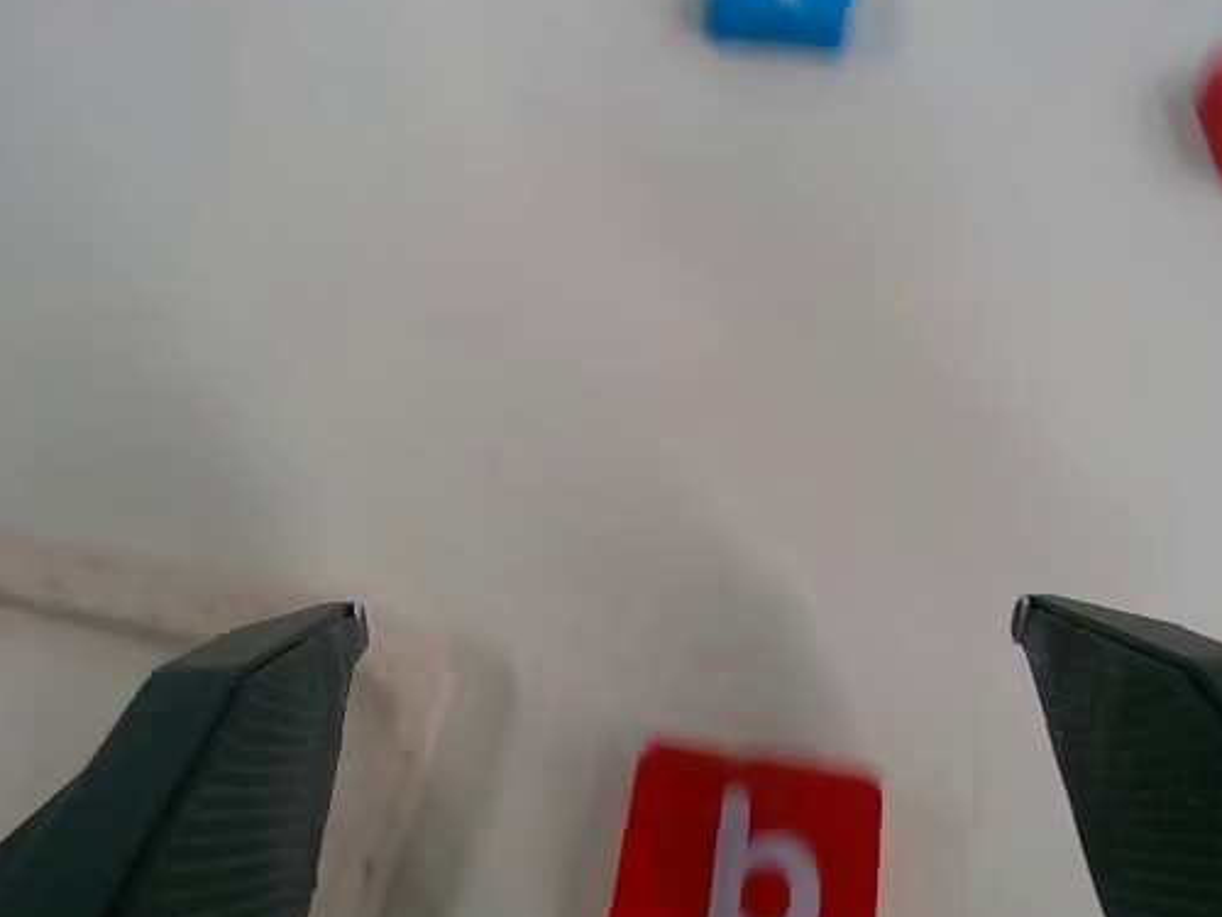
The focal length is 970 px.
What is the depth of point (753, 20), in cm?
20.7
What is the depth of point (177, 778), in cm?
6.5
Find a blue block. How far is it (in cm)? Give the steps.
Position in the image: (793, 6)
Opposite edges: (707, 8), (849, 8)
Span in the image = 849 - 707 = 142 px
Real span: about 3.0 cm
Distance from the camera = focal length * real span / span in the image = 970 * 3.0 / 142 = 20.5 cm
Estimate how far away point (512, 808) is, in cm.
13.7
